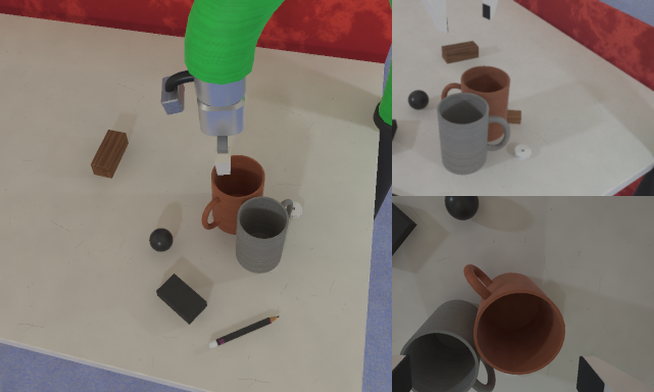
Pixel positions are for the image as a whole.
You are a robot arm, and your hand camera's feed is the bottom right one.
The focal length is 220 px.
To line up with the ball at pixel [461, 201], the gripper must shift left.
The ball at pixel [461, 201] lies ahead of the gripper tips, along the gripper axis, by 17 cm.
